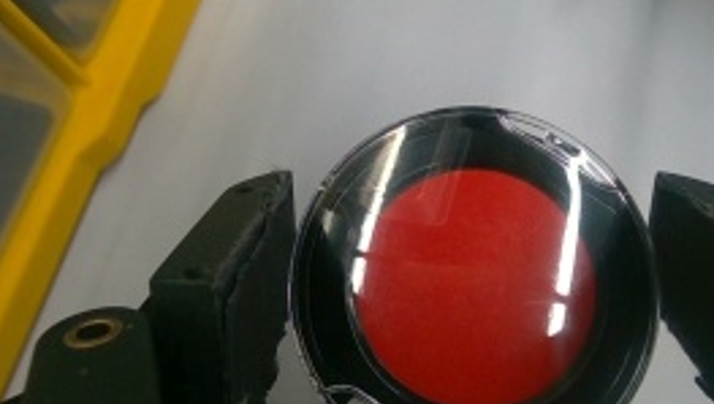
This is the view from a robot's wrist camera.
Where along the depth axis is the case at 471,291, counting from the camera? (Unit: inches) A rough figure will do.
Around 3 in
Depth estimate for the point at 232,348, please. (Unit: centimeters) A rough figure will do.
Around 7 cm
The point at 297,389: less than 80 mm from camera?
No
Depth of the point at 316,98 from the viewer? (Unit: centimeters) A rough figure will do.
Around 21 cm
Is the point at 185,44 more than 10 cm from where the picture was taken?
Yes
